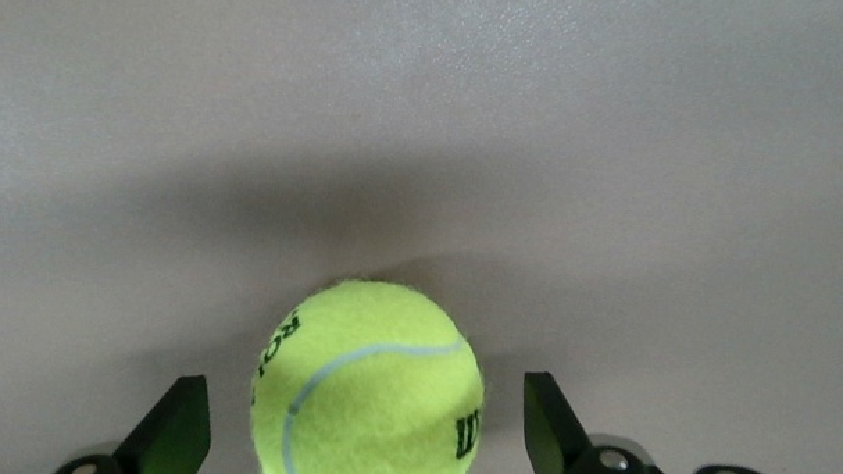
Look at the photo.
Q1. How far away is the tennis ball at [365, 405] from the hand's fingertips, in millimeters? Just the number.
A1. 31

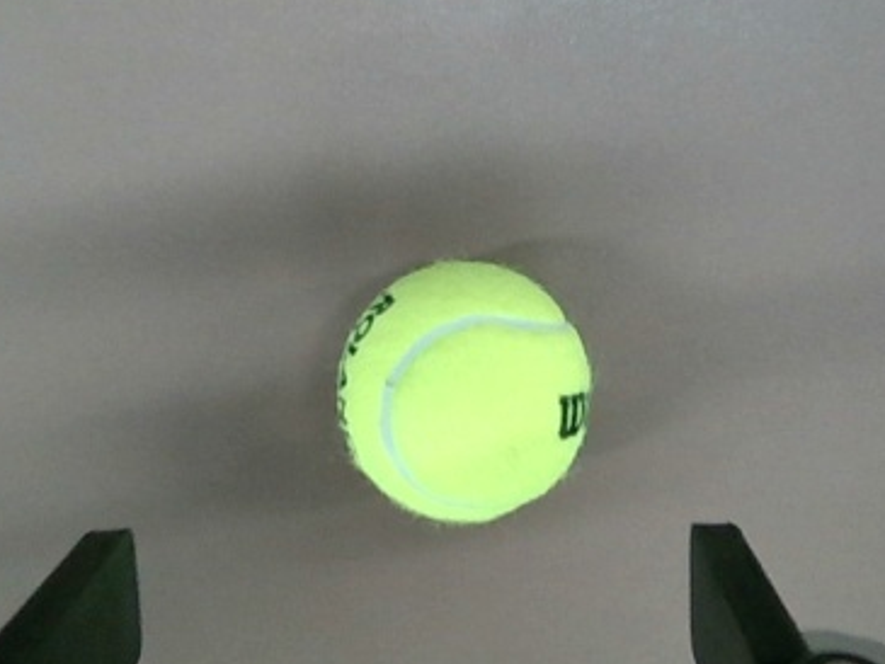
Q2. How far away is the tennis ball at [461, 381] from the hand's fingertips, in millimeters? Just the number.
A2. 66

